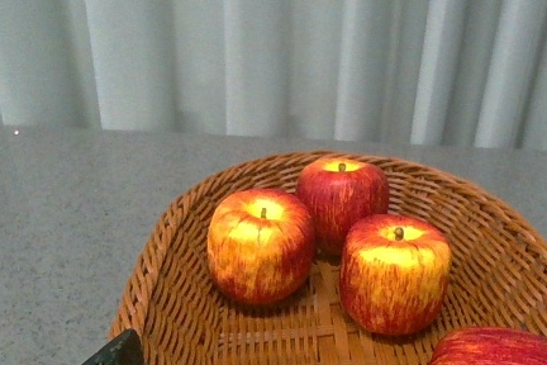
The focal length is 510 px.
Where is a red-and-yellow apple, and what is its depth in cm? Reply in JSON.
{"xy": [262, 247], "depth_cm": 29.3}
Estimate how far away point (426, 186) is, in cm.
39.8
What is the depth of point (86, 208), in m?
0.466
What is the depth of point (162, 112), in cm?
66.2
